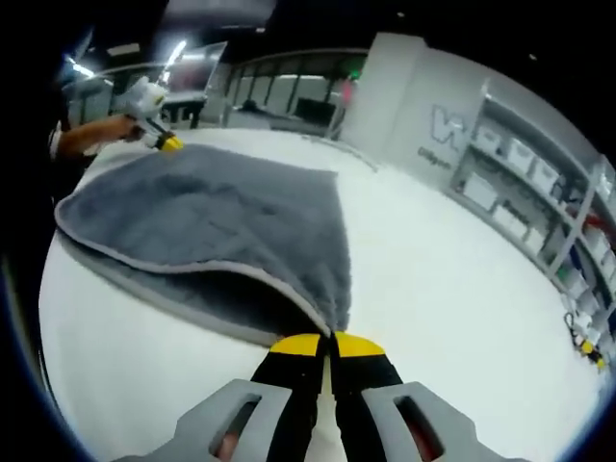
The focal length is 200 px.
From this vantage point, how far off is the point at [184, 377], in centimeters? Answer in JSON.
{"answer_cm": 7}

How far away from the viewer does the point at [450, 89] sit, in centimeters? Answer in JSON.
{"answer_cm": 171}

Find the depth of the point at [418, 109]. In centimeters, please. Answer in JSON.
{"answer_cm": 212}

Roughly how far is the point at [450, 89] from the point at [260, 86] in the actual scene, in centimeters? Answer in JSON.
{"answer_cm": 425}

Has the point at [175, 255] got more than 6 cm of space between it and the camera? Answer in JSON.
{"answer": true}

